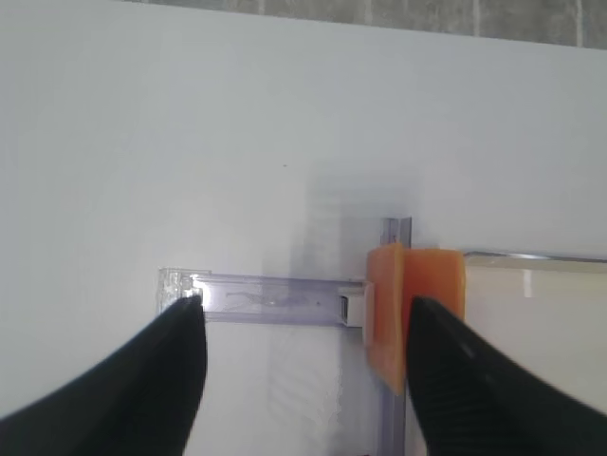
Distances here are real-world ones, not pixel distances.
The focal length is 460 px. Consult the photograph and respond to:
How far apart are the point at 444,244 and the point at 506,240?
0.159 feet

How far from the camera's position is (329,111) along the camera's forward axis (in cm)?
36.3

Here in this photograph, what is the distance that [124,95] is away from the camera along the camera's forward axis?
0.358 metres

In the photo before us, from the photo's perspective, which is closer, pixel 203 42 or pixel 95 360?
pixel 95 360

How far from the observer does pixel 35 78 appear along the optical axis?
1.166ft

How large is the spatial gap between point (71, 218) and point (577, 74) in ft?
1.326

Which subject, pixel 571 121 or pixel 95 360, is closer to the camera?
pixel 95 360

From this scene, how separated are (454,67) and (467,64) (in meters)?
0.010

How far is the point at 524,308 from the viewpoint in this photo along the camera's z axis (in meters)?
0.359

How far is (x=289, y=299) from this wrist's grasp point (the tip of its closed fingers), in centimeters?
23.2

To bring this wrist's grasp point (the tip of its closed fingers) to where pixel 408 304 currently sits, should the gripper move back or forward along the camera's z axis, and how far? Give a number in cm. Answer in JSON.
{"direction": "forward", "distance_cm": 15.8}

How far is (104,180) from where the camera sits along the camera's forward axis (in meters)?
0.350

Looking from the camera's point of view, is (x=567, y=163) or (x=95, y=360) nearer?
(x=95, y=360)

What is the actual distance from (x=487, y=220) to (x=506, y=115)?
0.084 m

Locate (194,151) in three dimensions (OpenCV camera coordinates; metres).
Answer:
(-0.084, -0.043, 0.356)

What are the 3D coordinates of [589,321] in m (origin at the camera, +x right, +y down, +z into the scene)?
(0.219, 0.088, 0.361)

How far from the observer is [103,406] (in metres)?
0.070

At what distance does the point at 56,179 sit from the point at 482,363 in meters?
0.345

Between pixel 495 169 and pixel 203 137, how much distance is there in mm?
228

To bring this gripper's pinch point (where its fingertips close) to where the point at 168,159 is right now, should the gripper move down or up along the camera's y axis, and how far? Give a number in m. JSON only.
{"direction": "up", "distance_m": 0.065}

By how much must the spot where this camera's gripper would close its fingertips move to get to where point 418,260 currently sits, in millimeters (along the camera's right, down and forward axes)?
(69, 5, 164)

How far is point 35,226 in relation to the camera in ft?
1.128

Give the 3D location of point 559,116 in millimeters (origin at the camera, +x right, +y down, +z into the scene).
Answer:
(199, -71, 368)

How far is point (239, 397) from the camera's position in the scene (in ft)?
1.120

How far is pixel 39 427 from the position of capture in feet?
0.210
